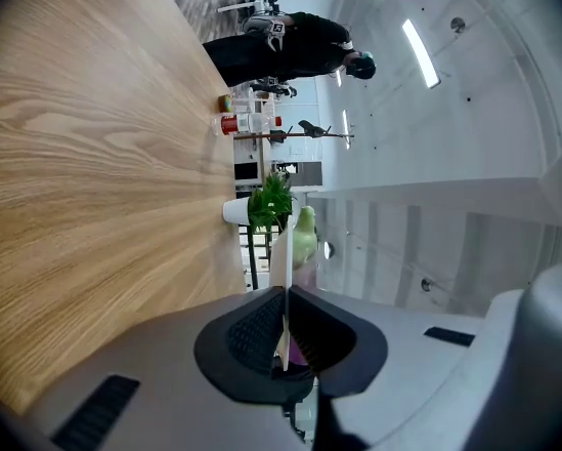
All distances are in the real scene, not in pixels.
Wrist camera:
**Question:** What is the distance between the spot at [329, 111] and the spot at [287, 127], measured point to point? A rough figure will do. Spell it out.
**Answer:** One hundred fifty-eight centimetres.

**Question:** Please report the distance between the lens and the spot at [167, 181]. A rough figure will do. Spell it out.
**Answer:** Twenty-five centimetres.

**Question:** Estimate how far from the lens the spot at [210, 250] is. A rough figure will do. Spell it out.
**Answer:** Forty-two centimetres.

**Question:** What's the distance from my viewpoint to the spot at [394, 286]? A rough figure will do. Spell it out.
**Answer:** Three hundred ten centimetres.

